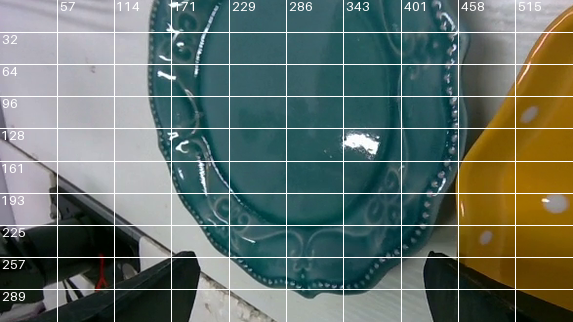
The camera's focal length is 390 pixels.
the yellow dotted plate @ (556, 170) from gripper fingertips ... 9.4 centimeters
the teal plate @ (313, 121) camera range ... 19.5 centimeters
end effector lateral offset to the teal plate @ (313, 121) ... Right 0.2 centimeters
